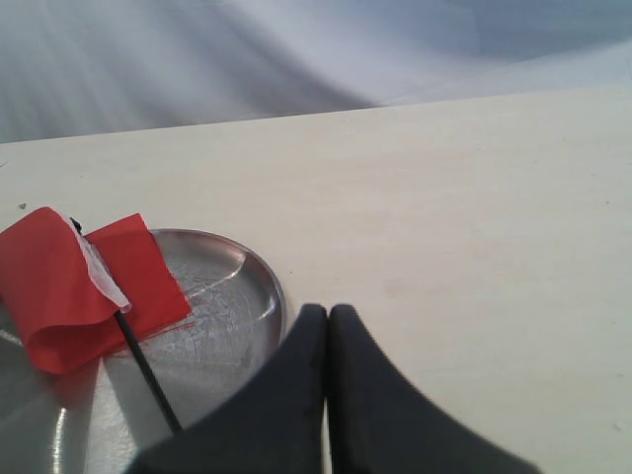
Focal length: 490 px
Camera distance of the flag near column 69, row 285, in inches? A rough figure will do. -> 13
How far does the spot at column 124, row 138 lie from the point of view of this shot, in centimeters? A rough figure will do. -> 60
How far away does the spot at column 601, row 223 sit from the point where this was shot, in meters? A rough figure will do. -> 0.41
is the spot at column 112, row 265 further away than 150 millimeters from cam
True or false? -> True.
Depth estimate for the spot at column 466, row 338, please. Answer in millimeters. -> 330
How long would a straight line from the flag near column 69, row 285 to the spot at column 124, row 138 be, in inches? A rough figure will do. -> 12
